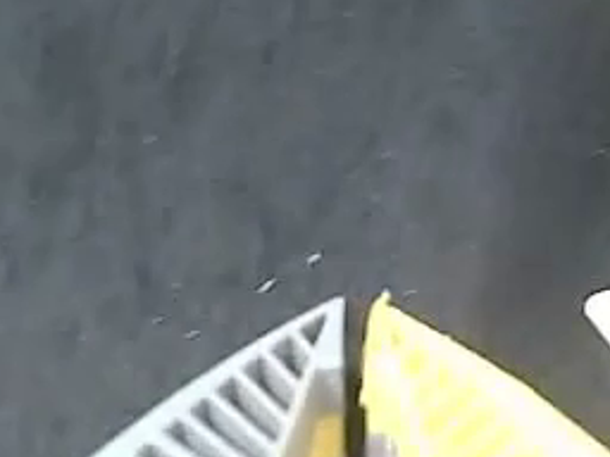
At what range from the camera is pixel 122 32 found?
0.230 metres

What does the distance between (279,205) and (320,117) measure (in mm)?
20

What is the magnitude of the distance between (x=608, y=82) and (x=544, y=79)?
0.041ft

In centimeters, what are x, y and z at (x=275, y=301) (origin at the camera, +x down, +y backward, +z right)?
(1.5, -22.6, -0.6)

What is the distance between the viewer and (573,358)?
21.0cm

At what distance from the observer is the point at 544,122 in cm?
20.7

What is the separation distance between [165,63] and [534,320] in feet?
0.303

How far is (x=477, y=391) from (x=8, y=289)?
14.5cm

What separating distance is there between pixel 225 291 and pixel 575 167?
0.251 ft

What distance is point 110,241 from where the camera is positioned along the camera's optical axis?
23.4cm

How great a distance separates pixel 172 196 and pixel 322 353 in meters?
0.108

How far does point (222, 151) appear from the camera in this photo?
0.226 m

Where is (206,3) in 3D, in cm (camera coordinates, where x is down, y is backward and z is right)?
(-4.6, -22.4, -2.0)

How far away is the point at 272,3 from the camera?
0.220 m

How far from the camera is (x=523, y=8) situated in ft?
0.677

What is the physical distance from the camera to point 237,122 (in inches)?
8.84

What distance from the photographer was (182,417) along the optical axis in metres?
0.113

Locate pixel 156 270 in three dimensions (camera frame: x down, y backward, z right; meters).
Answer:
(0.009, -0.232, -0.031)
